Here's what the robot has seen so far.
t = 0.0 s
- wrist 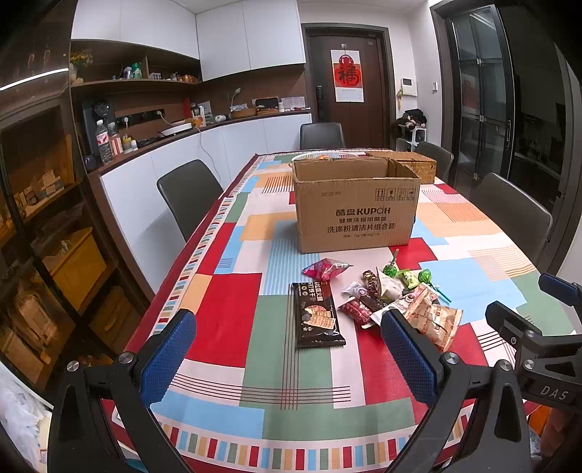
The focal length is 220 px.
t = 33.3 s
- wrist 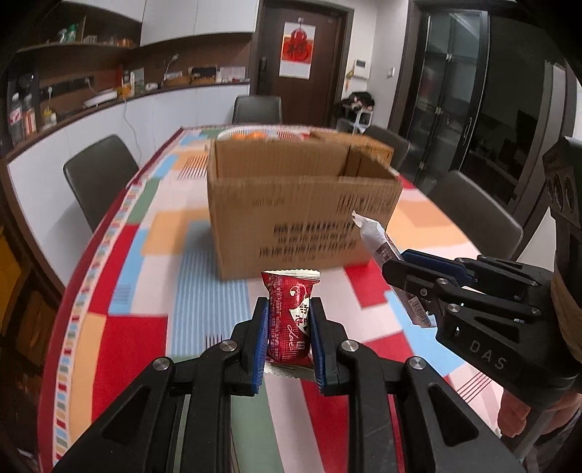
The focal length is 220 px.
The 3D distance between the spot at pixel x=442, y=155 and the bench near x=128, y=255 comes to 187.3 cm.
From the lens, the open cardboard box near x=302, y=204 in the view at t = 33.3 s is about 23.1 cm away.
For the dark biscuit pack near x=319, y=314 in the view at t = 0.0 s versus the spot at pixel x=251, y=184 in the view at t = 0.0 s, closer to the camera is the dark biscuit pack near x=319, y=314 in the view at t = 0.0 s.
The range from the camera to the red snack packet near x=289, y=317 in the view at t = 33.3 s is 10.5 cm.
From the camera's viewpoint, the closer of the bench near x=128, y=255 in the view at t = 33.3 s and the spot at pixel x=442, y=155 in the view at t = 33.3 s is the bench near x=128, y=255 in the view at t = 33.3 s.
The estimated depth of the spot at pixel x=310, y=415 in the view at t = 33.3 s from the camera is 17.7 cm.
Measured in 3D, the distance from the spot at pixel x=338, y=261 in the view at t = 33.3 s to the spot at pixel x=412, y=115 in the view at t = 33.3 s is 194.0 cm.
